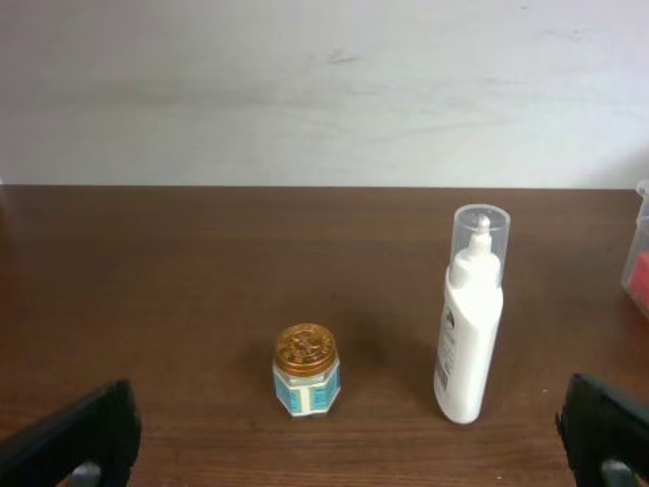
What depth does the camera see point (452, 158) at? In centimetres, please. Roughly 59.6 centimetres.
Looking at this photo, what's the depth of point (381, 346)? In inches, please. Maybe 13.8 inches.
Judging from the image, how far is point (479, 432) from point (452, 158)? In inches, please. Looks like 16.0 inches.
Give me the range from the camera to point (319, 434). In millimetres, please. I'd estimate 284 millimetres.
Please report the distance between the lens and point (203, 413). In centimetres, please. Close to 30.5 centimetres.
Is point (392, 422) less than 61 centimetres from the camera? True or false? True
